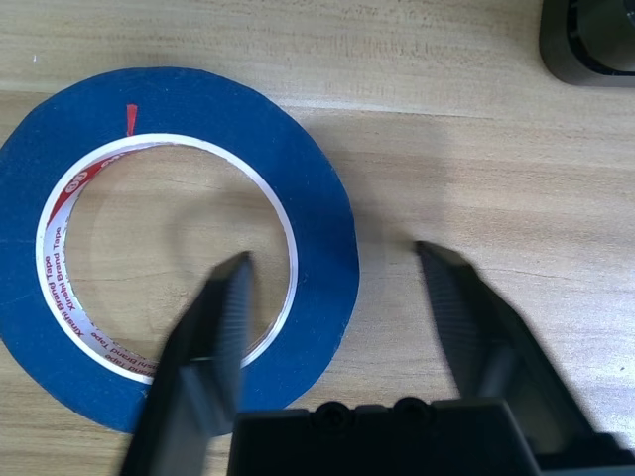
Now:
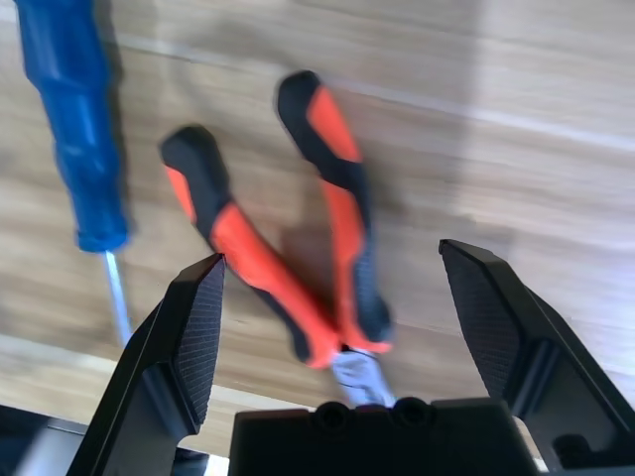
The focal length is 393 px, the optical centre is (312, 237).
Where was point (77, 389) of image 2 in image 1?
out of view
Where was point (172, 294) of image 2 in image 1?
on the gripper
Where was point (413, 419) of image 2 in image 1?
on the gripper
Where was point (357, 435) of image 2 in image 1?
on the gripper
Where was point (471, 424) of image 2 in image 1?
on the gripper
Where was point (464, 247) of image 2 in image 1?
on the gripper
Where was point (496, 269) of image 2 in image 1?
on the gripper
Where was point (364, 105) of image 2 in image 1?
out of view
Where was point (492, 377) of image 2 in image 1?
on the gripper
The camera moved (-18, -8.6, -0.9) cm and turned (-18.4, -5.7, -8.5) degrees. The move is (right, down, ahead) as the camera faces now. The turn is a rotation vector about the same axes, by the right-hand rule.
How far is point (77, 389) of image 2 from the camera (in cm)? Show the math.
Match in image 1: out of view, so can't triangulate
Depth ≈ 20.4 cm
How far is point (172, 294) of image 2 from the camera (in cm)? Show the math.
Match in image 1: it moves with the camera, so can't triangulate
Depth ≈ 9.8 cm
